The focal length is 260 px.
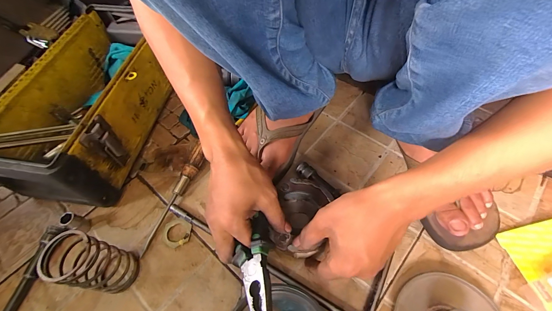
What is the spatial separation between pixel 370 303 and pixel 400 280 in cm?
5.0

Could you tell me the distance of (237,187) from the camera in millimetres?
286

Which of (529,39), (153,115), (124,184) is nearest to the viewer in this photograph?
(529,39)

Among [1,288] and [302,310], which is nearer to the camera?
[302,310]

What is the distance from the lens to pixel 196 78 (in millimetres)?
299

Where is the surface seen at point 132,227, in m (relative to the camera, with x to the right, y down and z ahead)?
(-0.215, 0.108, 0.384)

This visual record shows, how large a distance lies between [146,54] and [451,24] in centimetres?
45.4

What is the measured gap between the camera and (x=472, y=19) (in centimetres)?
12.0

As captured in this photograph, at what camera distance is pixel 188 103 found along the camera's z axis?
311 millimetres

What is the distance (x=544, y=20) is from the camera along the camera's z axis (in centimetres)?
9.9

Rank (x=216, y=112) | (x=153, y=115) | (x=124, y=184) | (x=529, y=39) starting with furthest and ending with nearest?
1. (x=153, y=115)
2. (x=124, y=184)
3. (x=216, y=112)
4. (x=529, y=39)

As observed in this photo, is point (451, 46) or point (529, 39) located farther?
point (451, 46)

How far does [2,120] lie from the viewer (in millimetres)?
378

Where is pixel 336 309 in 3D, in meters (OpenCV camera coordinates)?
(0.071, 0.181, 0.302)

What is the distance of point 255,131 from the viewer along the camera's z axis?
41.9 centimetres

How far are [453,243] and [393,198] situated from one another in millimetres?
164

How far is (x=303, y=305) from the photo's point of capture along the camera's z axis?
30.9 cm

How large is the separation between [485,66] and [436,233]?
0.895 ft

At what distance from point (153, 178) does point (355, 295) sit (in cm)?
34.7

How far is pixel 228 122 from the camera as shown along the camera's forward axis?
307 mm

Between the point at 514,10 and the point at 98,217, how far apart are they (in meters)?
0.499

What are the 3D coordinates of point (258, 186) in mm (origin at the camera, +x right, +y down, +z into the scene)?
(-20, 35, 289)
